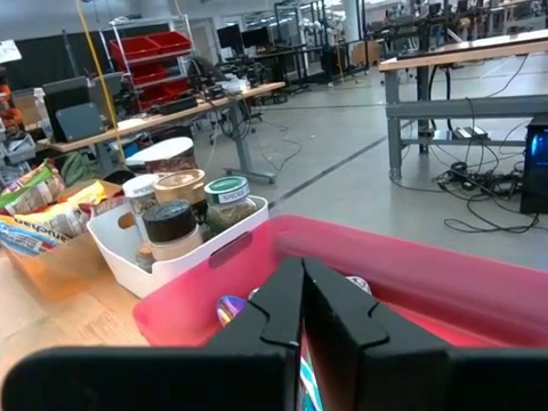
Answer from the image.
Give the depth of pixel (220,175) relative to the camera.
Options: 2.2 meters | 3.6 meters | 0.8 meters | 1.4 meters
3.6 meters

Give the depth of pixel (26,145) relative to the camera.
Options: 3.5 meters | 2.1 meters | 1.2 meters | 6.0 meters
2.1 meters

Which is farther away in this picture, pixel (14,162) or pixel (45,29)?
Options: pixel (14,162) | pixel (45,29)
pixel (45,29)

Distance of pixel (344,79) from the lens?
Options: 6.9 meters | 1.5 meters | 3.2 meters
6.9 meters

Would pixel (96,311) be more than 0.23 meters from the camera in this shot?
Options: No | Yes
Yes

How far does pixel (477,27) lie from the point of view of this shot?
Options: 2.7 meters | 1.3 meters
2.7 meters

